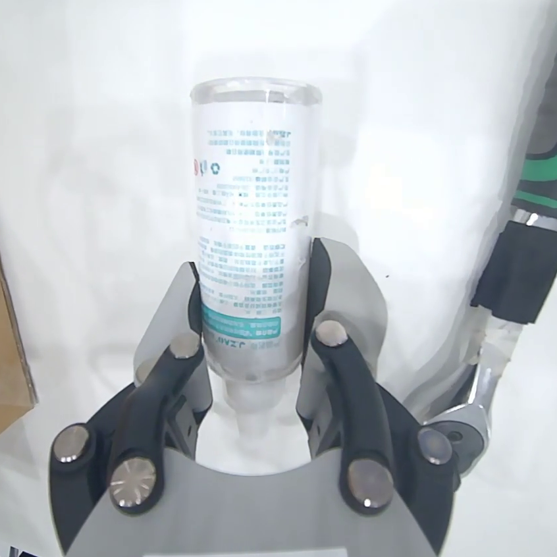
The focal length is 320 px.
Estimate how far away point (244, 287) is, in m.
0.092
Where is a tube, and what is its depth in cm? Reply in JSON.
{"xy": [257, 133], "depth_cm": 7.8}
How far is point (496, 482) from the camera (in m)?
0.143
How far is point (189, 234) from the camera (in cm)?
15.3
